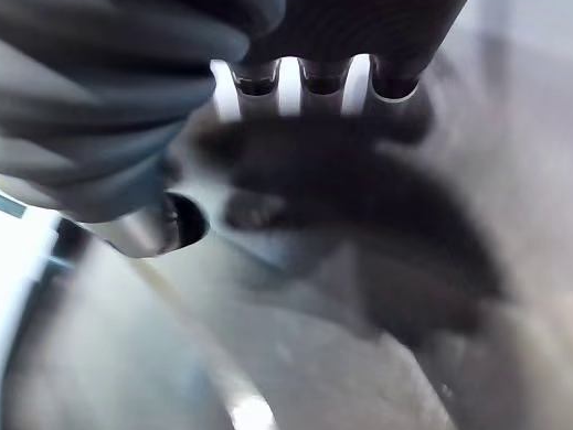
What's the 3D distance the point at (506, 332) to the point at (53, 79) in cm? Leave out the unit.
16.5
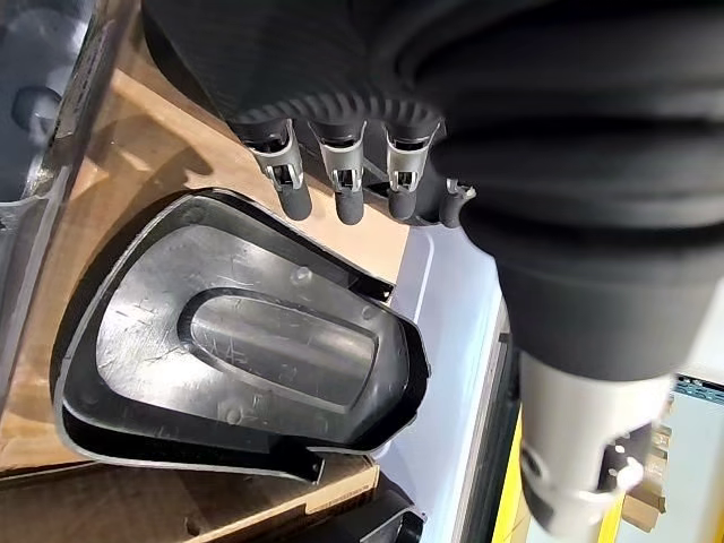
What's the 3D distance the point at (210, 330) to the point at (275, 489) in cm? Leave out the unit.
12.9
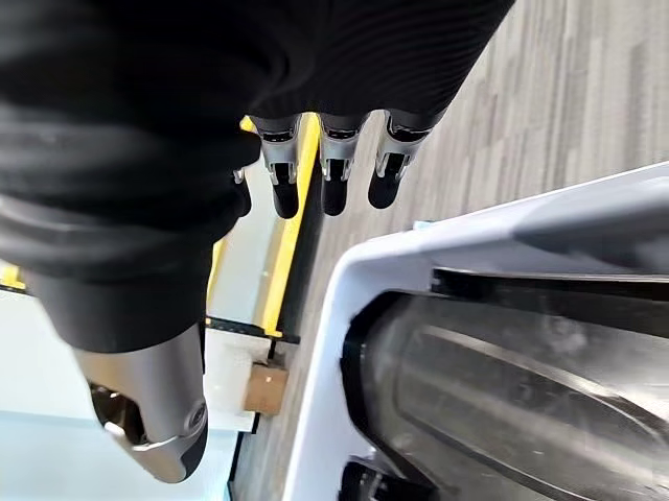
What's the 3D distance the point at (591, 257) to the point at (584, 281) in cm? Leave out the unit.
3.9
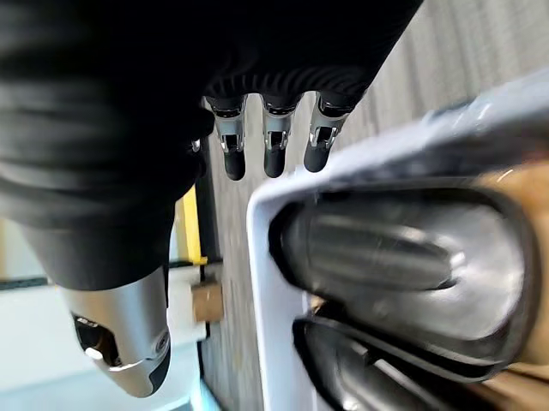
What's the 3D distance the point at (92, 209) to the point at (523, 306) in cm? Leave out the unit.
28.8
